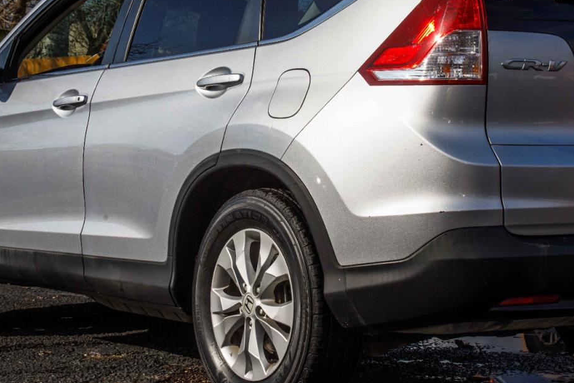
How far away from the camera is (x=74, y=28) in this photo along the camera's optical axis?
217 inches

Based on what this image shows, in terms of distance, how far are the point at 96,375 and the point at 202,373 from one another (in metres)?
0.45

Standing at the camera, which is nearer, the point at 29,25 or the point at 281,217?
the point at 281,217

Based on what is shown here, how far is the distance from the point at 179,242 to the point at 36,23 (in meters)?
1.78

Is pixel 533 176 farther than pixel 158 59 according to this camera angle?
No

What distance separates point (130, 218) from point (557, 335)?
1750 millimetres

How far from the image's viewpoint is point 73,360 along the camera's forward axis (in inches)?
206

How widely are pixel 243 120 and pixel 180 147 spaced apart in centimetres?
37

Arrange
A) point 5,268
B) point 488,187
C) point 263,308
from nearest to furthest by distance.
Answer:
point 488,187
point 263,308
point 5,268

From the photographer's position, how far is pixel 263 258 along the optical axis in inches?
155

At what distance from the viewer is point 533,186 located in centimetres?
340

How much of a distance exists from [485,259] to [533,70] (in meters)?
0.62

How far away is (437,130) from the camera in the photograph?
3.39m

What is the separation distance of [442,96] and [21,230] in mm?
2475

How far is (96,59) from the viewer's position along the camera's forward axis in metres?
4.95

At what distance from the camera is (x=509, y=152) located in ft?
11.2

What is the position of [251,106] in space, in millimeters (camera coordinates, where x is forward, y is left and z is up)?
(3933, 122, 295)

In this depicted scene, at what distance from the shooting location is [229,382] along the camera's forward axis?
409 centimetres

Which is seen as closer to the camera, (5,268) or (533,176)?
(533,176)

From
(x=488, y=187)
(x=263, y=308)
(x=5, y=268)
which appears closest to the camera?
(x=488, y=187)

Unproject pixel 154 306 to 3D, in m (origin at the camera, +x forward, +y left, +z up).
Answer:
(4.48, 0.52, -0.45)

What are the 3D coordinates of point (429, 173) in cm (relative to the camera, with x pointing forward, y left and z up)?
(337, -43, 5)

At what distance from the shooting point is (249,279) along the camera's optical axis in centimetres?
400
